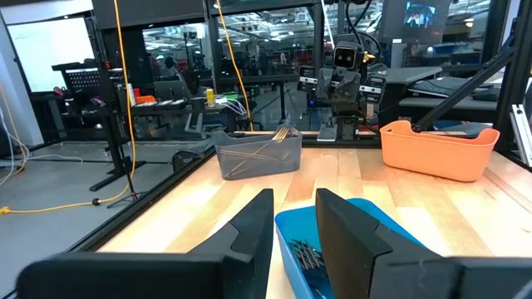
The up/down move of the end effector in its own frame that lines it up with the blue bin at [296, 227] is 15 centimeters down.
With respect to the fingers, the blue bin at [296, 227] is located on the right.
